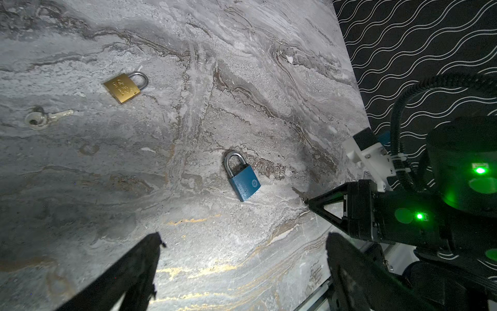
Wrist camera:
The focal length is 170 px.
Q: If someone at the camera is told to take the leftmost of the two, which do they pick, the blue padlock at (x=243, y=183) or the brass padlock at (x=123, y=87)?
A: the brass padlock
Q: If fog creeps into the image from the bottom edge, which of the blue padlock at (x=243, y=183) or the brass padlock at (x=123, y=87) is swallowed first?
A: the blue padlock
Q: Looking from the camera, where would a wedge on the brass padlock at (x=123, y=87) stop it from drifting sideways into the blue padlock at (x=243, y=183), left or right?
A: right
